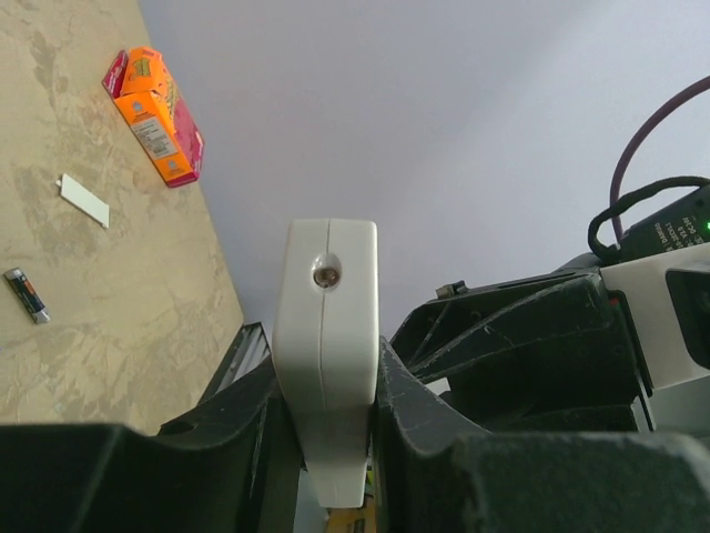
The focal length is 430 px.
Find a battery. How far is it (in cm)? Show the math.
Location: (16, 277)
Opposite edges: (11, 270), (46, 322)
Span in pixels = √((46 − 11)² + (322 − 270)²) = 63 px
Actual span ≈ 4.3 cm
Distance from the camera = focal length × actual span ÷ span in pixels = 430 × 4.3 ÷ 63 = 29.3 cm
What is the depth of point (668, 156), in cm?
74.7
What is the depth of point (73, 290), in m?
0.358
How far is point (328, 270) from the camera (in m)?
0.087
